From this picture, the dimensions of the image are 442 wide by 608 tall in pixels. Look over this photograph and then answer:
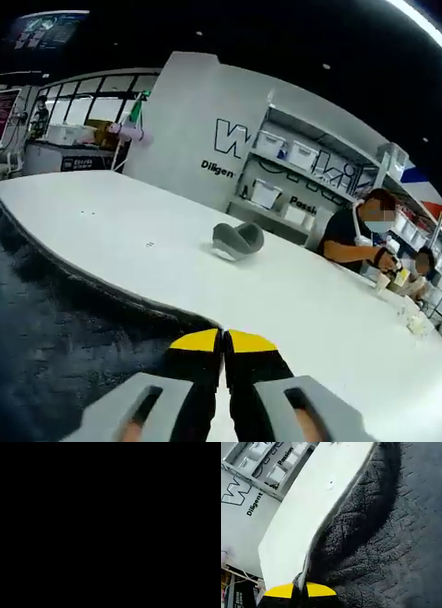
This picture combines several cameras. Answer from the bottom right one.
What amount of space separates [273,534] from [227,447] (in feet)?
8.459

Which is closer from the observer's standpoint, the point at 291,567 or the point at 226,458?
the point at 291,567

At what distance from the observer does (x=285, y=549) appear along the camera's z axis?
1.482ft

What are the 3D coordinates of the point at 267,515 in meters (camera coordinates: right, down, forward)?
(-1.299, -0.212, 2.299)

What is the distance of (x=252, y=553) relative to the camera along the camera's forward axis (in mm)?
2109

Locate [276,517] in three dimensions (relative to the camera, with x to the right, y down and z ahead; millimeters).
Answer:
(-380, -55, 800)

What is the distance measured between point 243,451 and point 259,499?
115.3cm

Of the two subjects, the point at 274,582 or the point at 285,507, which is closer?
the point at 274,582

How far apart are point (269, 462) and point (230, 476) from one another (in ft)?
2.835

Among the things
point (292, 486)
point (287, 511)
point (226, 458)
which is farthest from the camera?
point (226, 458)

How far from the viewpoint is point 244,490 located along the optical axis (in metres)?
1.934

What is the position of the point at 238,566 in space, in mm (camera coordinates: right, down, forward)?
(-1829, 861, 1891)

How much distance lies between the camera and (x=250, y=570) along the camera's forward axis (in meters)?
2.062

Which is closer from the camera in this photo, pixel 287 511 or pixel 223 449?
pixel 287 511

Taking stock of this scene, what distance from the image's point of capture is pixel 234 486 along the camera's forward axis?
5.877 feet

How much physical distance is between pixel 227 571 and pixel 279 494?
5.667 ft

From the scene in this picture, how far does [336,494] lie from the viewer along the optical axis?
1.211 ft

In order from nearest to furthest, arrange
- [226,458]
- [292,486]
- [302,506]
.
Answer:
1. [302,506]
2. [292,486]
3. [226,458]

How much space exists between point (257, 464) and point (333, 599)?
2.086 m

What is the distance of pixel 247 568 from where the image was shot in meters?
2.026

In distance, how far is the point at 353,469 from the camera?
0.366 m

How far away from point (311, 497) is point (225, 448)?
2697mm

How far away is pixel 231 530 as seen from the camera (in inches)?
71.94
